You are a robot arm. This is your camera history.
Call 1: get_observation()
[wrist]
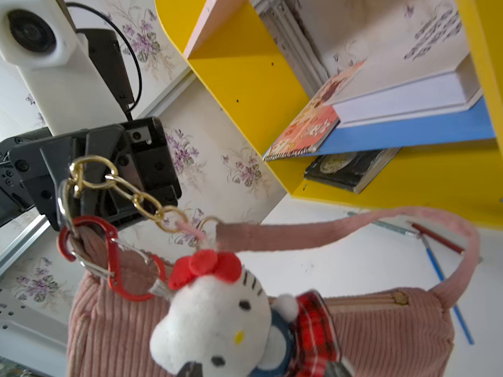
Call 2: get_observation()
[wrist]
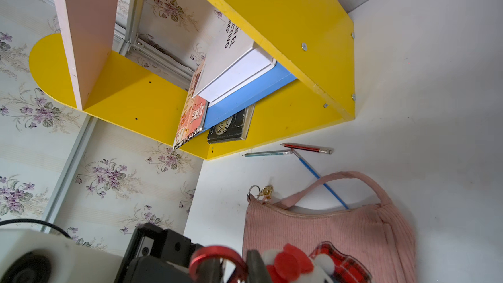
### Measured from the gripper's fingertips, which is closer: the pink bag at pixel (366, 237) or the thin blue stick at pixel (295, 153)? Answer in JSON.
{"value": "pink bag"}

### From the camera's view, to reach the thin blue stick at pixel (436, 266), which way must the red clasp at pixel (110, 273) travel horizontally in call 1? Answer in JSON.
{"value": "right"}

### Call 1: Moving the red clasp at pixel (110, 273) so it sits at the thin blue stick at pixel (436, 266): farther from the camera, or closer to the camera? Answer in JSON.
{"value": "farther"}

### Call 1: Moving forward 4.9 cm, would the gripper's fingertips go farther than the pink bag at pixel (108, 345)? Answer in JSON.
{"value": true}

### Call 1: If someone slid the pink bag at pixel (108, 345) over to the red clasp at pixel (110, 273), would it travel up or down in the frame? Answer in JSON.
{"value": "up"}

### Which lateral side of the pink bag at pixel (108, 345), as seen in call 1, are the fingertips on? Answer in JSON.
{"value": "right"}

